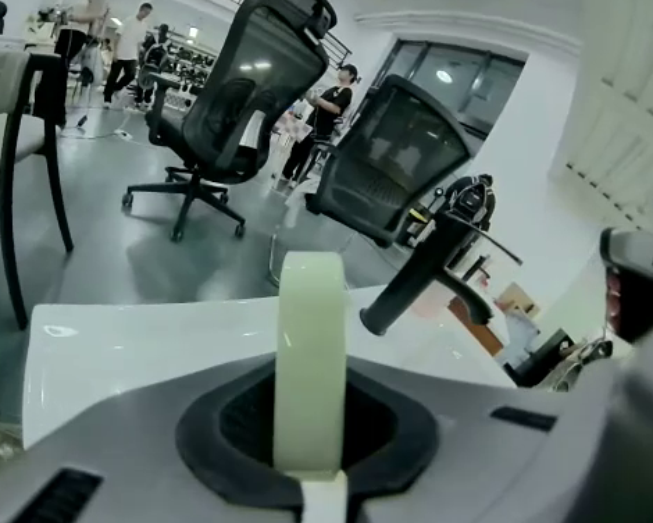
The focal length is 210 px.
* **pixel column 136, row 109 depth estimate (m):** 1.977
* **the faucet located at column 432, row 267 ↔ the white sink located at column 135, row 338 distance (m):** 0.294
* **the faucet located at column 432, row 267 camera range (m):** 0.238
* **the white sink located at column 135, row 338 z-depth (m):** 0.111
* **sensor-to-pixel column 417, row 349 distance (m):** 0.311
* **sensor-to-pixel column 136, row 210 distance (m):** 0.777
